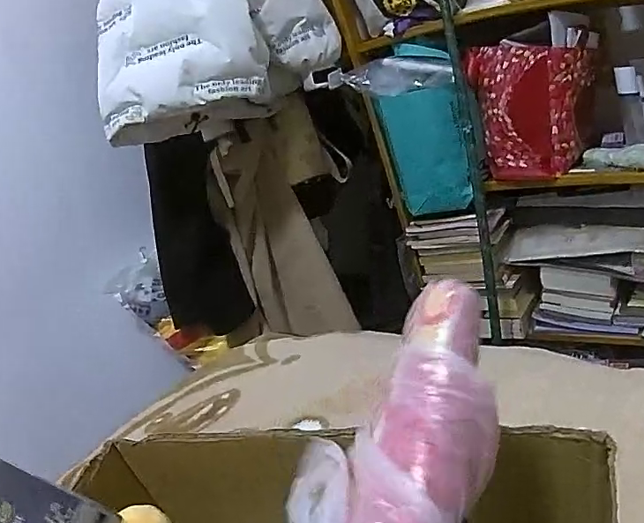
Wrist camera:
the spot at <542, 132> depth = 0.88 meters.
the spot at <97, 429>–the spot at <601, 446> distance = 1.29 meters.
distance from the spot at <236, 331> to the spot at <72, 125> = 0.65 meters.
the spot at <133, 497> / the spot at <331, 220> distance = 0.98 meters.
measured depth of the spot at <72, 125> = 1.20 meters.
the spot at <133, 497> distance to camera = 0.26 meters.
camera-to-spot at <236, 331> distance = 1.20 meters.
